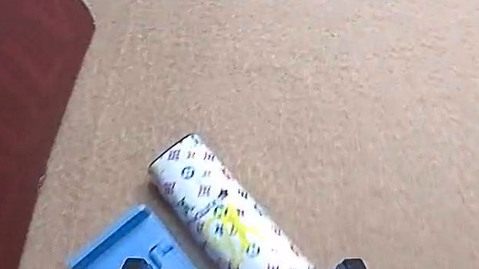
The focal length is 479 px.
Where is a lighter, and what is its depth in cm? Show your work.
Position in the image: (240, 239)
Edges: (217, 264), (271, 218)
Size in the image = √((271 − 217)² + (264 − 218)²) = 71 px
Actual size ≈ 2.4 cm
Distance = focal length × actual size ÷ size in the image = 479 × 2.4 ÷ 71 = 16.2 cm
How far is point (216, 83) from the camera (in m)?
0.190
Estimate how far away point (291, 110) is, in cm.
18.1
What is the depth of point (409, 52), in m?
0.185
